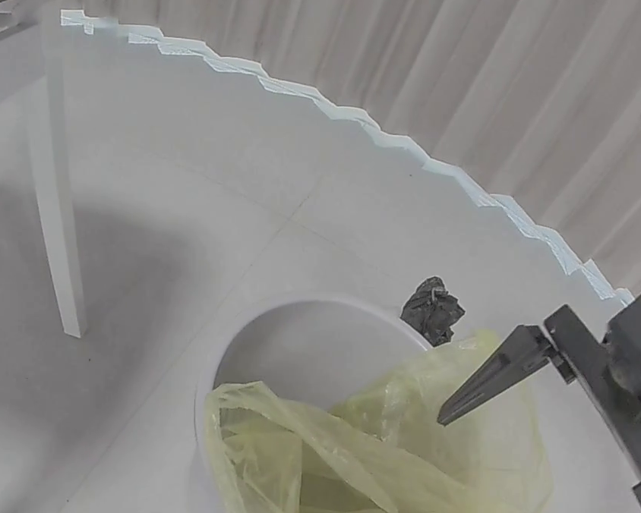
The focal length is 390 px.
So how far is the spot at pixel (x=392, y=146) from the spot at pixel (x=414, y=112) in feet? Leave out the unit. 0.4
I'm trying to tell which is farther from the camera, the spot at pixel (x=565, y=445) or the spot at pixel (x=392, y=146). spot at pixel (x=392, y=146)
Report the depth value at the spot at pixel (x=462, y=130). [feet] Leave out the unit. 4.2
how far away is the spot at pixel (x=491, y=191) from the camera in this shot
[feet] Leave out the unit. 4.5
